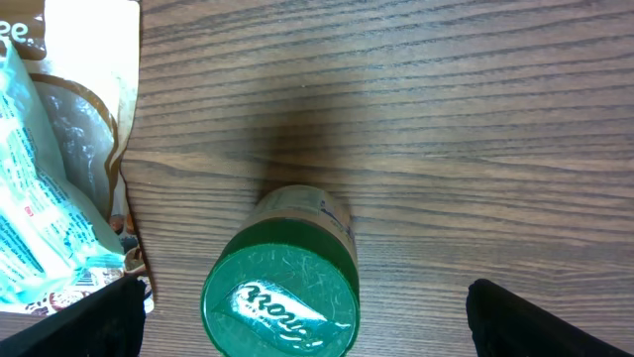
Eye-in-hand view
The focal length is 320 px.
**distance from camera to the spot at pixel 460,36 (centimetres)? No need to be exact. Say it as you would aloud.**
eighteen centimetres

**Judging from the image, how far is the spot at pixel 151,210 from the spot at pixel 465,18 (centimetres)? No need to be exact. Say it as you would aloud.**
twenty-two centimetres

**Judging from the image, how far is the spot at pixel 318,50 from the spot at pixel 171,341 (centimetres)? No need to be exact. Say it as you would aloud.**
twenty-three centimetres

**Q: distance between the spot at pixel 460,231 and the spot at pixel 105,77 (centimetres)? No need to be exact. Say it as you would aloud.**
twenty-three centimetres

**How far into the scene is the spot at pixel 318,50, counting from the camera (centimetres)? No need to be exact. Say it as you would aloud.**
eighteen centimetres

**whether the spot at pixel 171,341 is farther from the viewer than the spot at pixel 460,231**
yes

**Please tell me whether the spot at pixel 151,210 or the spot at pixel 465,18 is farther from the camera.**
the spot at pixel 151,210

